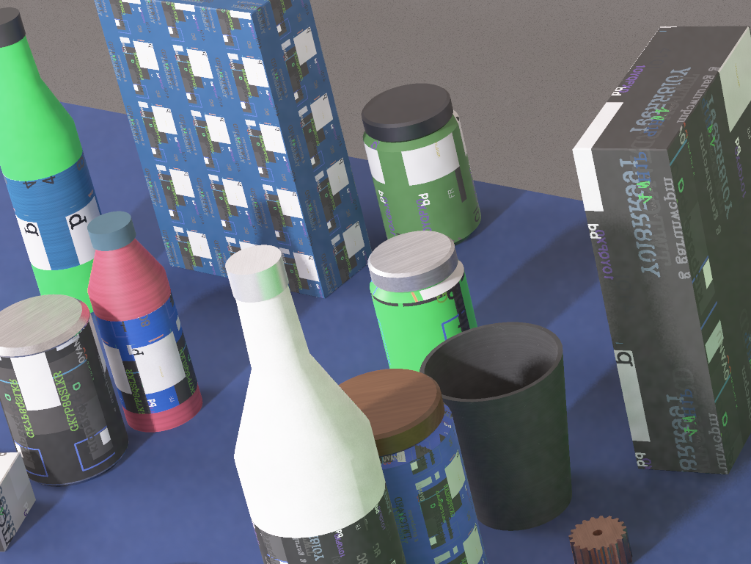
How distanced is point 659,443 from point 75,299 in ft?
1.33

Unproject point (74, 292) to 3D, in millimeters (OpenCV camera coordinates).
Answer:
(-220, 8, 2166)

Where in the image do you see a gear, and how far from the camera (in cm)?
(601, 542), 174.7 cm

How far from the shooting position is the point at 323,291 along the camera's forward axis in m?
2.12

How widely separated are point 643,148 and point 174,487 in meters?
0.42

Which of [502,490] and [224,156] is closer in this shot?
[502,490]

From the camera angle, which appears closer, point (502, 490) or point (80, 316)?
point (502, 490)

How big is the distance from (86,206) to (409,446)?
1.823 ft

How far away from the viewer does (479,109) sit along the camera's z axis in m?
4.13

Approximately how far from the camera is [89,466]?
1.96 metres

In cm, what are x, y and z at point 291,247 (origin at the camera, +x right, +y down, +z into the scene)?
(-6.0, -2.4, 211.1)

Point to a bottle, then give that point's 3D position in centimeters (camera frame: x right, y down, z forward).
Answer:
(44, 170), at (-23.7, -8.0, 211.8)

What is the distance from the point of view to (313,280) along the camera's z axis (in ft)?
6.94

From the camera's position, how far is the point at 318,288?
2116 mm

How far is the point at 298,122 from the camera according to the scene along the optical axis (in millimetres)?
2064

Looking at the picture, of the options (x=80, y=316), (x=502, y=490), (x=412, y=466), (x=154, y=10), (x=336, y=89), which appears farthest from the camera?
(x=336, y=89)

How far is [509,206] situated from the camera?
217.8 centimetres

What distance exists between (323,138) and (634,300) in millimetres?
383

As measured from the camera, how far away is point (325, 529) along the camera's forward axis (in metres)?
1.58
